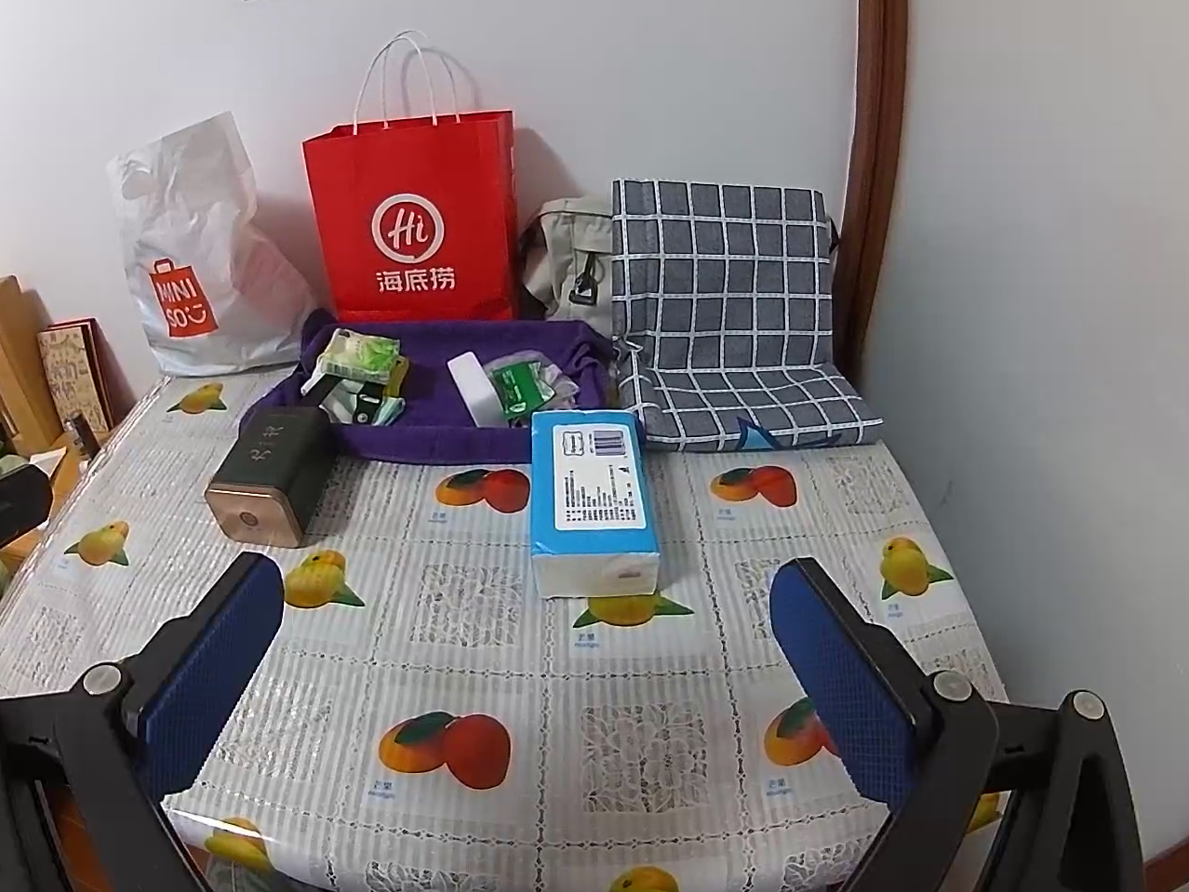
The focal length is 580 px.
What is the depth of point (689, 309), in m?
0.606
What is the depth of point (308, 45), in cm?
60.9
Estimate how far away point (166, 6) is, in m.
0.552
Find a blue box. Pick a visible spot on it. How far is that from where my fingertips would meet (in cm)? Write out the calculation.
Where the fingertips would meet: pixel (533, 552), depth: about 12.9 cm
Blue box: pixel (596, 544), depth: about 38.1 cm
Forward = object depth - fingertip depth = 38.1 - 12.9 = 25.2 cm
Right of the fingertips: about 4.6 cm
Down from the fingertips: about 6.6 cm
Distance = sqrt(forward^2 + right^2 + down^2) = sqrt(25.2^2 + 4.6^2 + 6.6^2) = 26.5 cm
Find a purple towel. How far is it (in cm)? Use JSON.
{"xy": [435, 431], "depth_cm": 52.0}
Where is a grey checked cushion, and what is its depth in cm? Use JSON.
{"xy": [720, 272], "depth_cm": 60.0}
